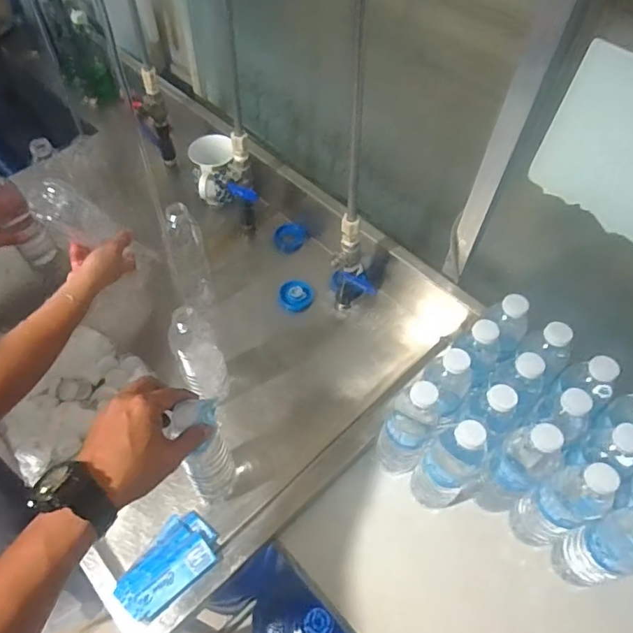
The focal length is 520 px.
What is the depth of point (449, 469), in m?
0.65
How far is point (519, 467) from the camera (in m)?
0.65
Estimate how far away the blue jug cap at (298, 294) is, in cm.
91.8
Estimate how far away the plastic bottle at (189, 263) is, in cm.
84.4
